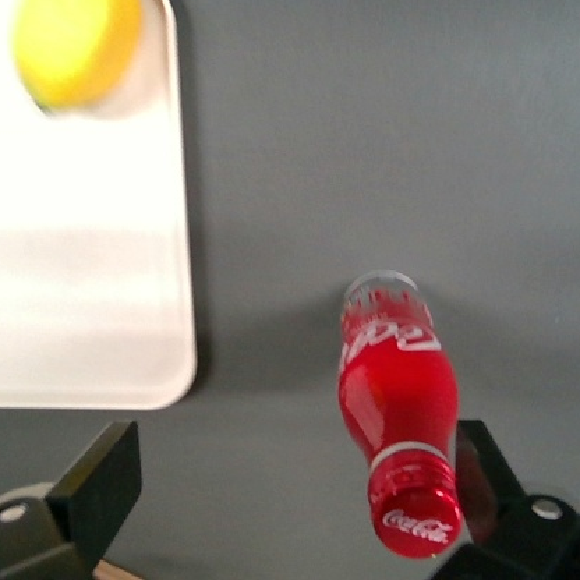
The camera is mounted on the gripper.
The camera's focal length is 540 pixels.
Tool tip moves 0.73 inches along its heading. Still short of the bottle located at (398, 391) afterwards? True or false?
true
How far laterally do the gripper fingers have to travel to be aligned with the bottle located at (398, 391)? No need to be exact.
My estimate is 4 centimetres right.
